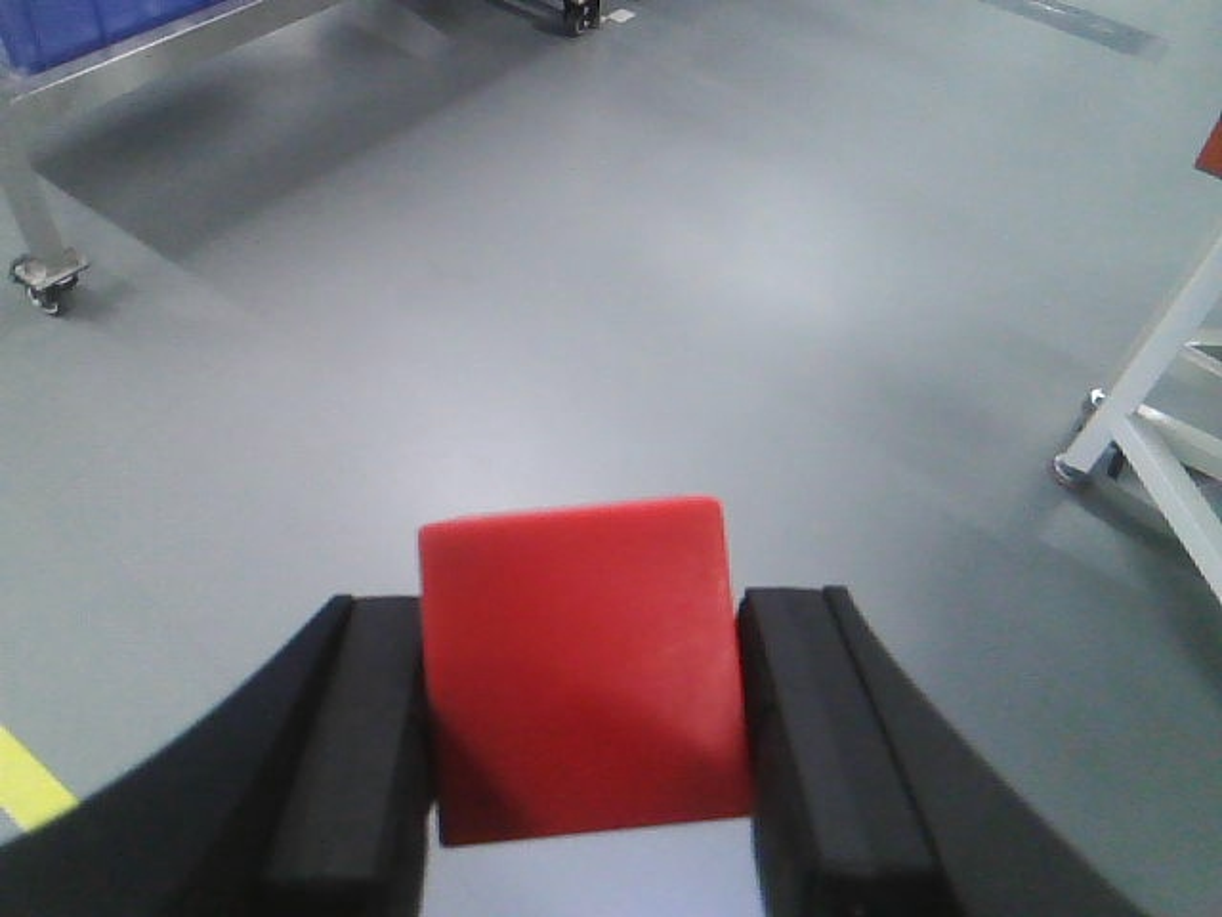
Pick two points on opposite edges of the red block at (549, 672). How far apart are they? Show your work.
Actual size ≈ 4.3 cm
Edge pixels: (429, 684), (738, 654)
Size in the image = sqrt((738 - 429)^2 + (684 - 654)^2) = 310 px
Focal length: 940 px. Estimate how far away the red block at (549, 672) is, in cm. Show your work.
Depth = focal length * actual size / size in the image = 940 * 4.3 / 310 = 13.0 cm
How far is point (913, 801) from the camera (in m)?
0.090
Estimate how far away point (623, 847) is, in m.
1.076
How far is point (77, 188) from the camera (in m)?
1.740
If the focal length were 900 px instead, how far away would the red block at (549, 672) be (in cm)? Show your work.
Depth = focal length * actual size / size in the image = 900 * 4.3 / 310 = 12.5 cm
